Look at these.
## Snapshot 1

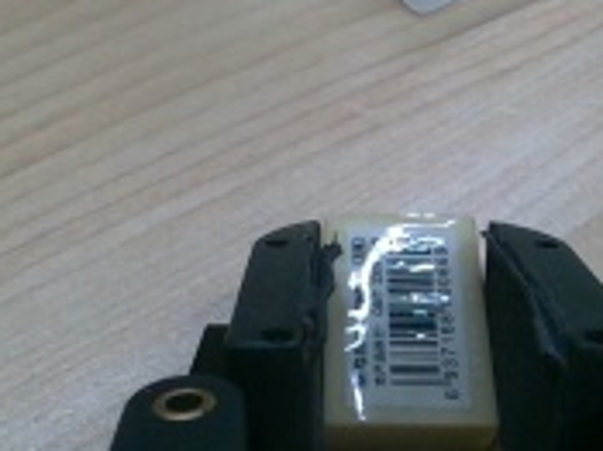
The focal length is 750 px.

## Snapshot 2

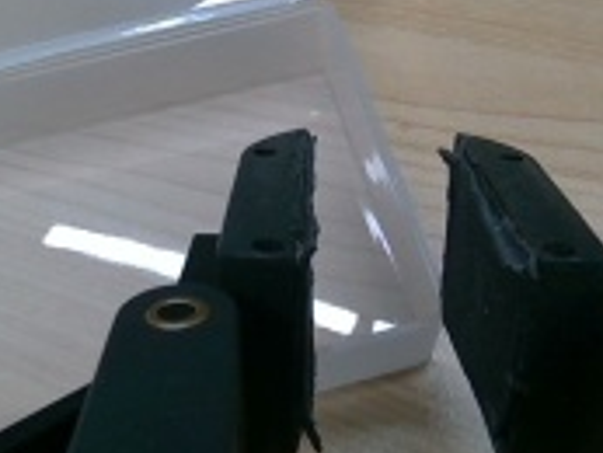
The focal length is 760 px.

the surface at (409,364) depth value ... 13.2 cm
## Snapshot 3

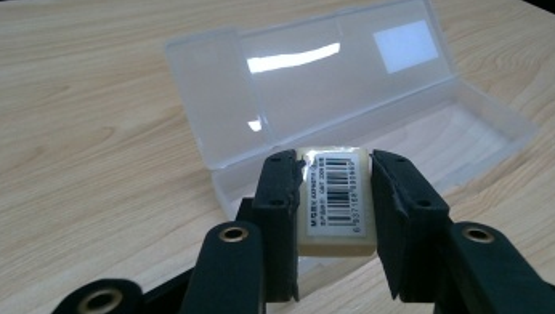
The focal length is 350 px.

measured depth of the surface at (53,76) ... 28.5 cm
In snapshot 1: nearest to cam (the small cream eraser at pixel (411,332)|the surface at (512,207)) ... the small cream eraser at pixel (411,332)
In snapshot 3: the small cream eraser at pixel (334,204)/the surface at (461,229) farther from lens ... the small cream eraser at pixel (334,204)
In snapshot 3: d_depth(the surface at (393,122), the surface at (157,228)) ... 6.7 cm
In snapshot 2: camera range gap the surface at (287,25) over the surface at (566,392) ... 8.8 cm
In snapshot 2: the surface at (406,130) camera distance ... 15.5 cm
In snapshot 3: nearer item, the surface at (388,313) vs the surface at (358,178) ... the surface at (358,178)
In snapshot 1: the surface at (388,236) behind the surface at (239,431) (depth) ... 3.4 cm
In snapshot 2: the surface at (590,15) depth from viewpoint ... 16.8 cm
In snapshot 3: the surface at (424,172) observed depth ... 22.5 cm
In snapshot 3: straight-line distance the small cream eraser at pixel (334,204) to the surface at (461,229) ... 3.4 cm
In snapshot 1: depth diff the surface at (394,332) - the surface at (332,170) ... -4.0 cm
